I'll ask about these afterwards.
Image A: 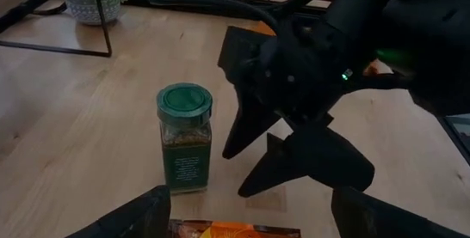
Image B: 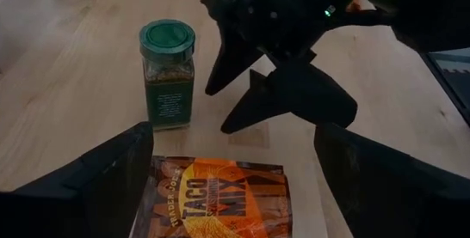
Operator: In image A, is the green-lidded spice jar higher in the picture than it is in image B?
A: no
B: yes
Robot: A
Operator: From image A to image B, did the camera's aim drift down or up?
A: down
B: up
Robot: A
